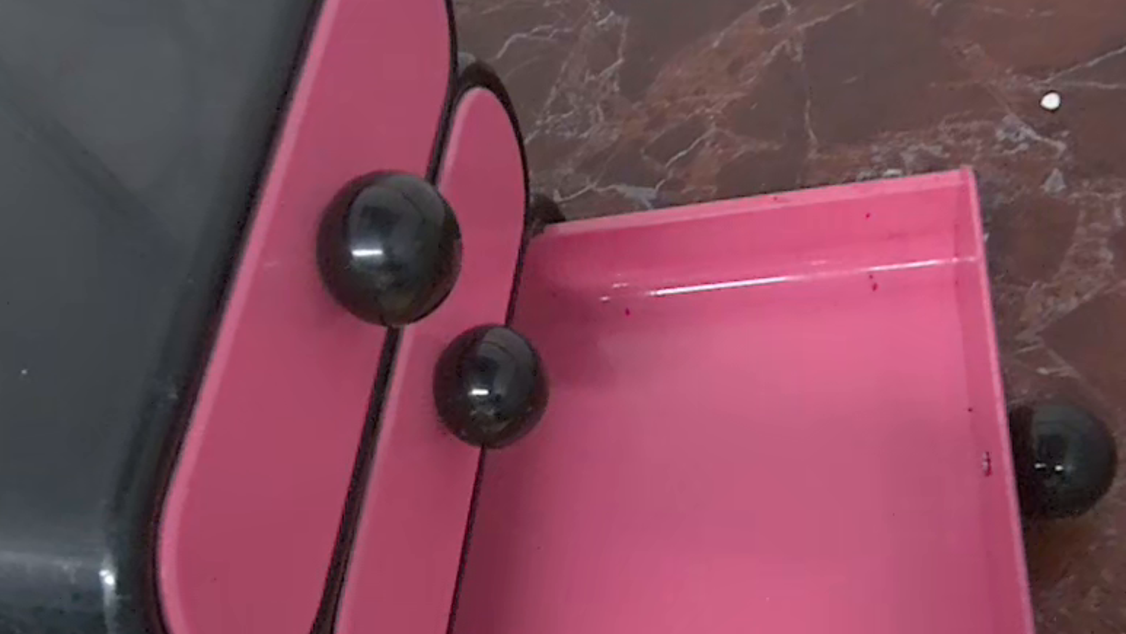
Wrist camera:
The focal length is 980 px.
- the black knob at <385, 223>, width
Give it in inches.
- 1.2 inches
